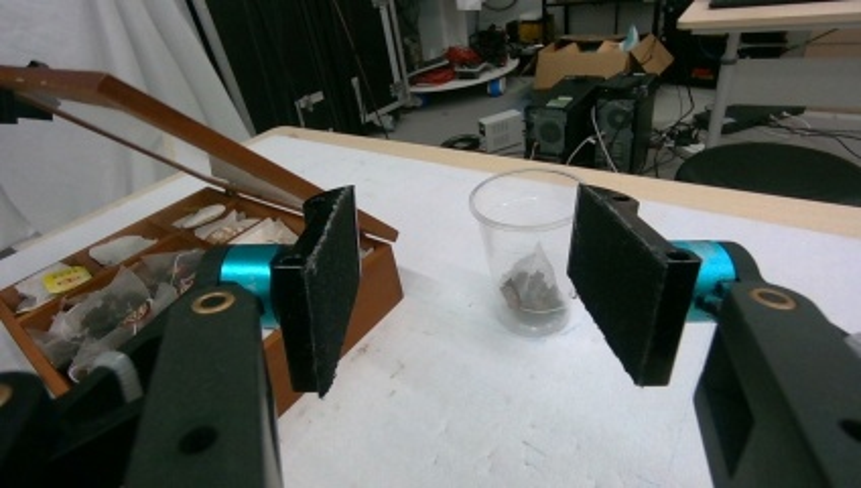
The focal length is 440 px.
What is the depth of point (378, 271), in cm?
31.3
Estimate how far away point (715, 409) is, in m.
0.075
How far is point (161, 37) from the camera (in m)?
1.615
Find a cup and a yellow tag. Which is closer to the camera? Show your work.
Cup: at (524, 198), depth ≈ 28.5 cm
Yellow tag: at (57, 281), depth ≈ 34.2 cm
Comparison: 28.5 < 34.2
Closer: cup
